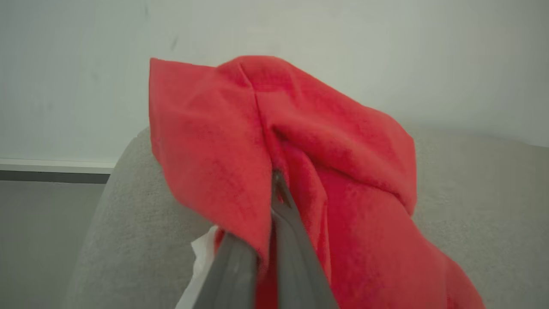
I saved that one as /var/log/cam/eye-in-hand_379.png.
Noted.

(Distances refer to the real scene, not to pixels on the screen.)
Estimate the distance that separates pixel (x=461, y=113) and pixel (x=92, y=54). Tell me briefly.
approx 62.7 centimeters
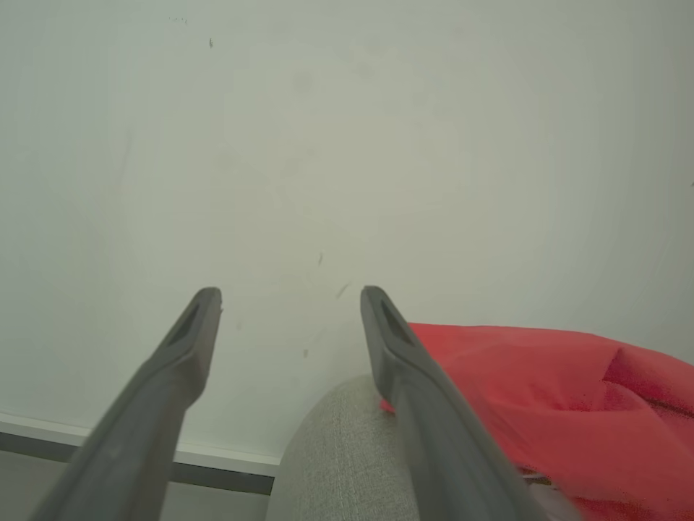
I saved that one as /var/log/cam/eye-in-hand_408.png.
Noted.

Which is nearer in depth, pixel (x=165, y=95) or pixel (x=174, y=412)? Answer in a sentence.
Pixel (x=174, y=412) is closer.
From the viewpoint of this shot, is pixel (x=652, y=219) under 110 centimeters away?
Yes.
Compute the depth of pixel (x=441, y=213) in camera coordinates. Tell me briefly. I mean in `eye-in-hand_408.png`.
About 40.3 centimeters from the camera.
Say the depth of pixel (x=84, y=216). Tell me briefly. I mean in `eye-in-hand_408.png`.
Close to 36.5 centimeters.
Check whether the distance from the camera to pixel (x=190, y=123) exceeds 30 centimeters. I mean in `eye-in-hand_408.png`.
Yes.
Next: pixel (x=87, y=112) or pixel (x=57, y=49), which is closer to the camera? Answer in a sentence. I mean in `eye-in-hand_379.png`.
Pretty sure it's pixel (x=57, y=49).
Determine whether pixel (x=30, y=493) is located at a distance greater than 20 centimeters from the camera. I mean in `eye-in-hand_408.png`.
Yes.
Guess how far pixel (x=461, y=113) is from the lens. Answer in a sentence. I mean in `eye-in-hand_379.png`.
The depth is 39.8 centimeters.
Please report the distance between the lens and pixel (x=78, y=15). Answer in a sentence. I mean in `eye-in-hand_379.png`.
The camera is 23.3 centimeters from pixel (x=78, y=15).
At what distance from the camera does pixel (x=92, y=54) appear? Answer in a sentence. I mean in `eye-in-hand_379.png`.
It's roughly 26.7 centimeters from the lens.
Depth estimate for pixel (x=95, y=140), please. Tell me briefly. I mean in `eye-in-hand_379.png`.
37.3 centimeters, roughly.
